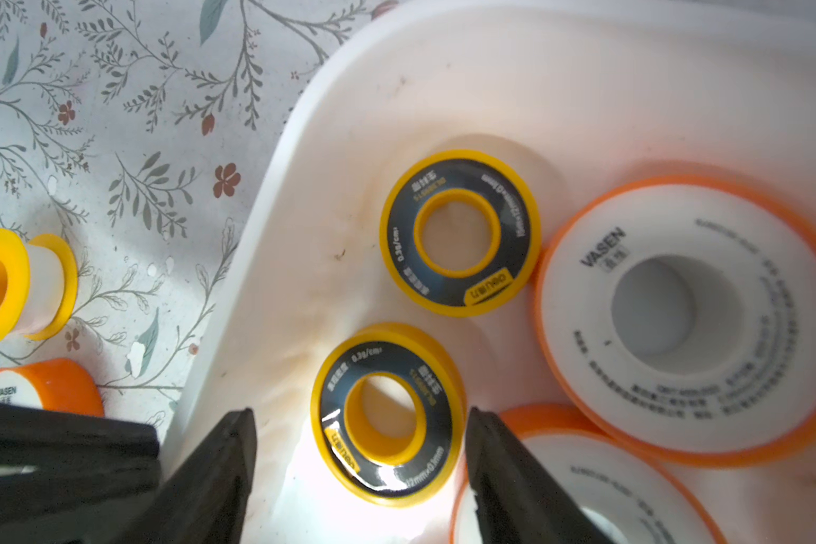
How wide does the yellow spool at [467, 177] measure? In cm, please.
approximately 5.3 centimetres
